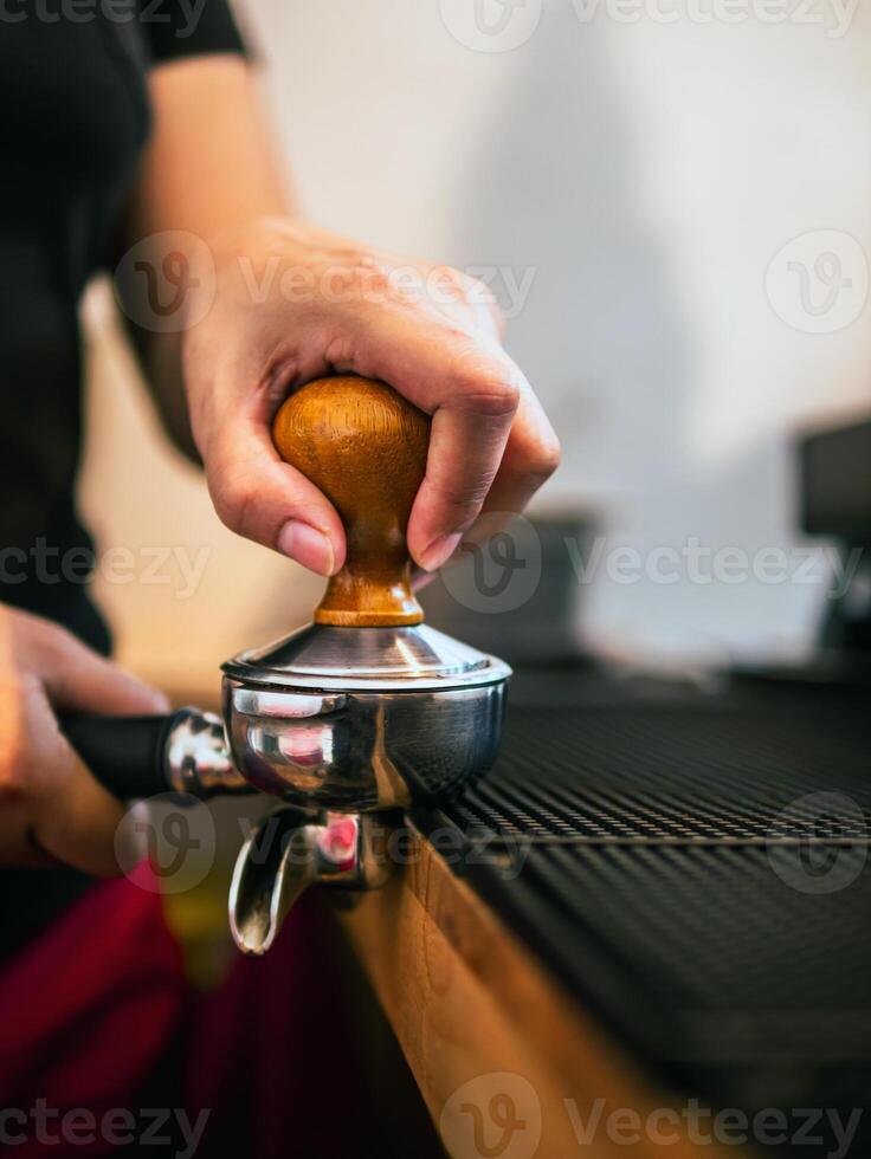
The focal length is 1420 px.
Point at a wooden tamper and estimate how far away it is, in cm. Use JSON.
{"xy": [360, 489], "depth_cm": 34.0}
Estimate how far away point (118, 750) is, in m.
0.376
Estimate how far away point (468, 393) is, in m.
0.326
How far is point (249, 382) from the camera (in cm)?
36.6
